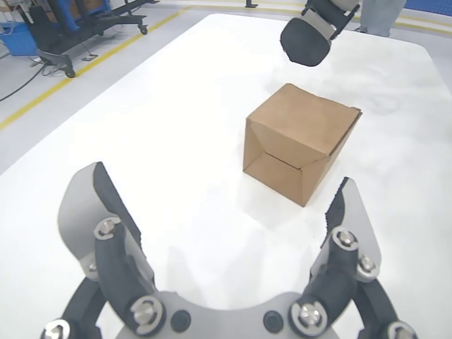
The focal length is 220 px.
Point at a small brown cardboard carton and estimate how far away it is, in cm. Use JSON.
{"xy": [299, 143], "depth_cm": 18.2}
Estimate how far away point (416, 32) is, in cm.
213.9
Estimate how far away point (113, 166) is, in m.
0.27
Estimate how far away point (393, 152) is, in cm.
28.3
